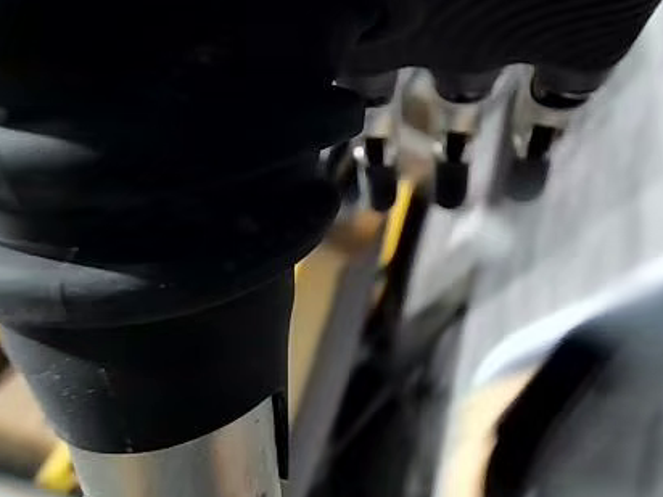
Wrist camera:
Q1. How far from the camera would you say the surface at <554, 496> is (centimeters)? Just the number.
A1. 14

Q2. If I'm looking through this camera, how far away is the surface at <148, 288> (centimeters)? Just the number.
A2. 6

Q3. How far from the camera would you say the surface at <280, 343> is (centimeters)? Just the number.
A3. 7

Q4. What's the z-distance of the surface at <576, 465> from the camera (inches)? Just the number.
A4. 6

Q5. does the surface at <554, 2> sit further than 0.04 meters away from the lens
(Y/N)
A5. Y.

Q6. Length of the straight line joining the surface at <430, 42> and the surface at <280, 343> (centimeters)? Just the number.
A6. 5

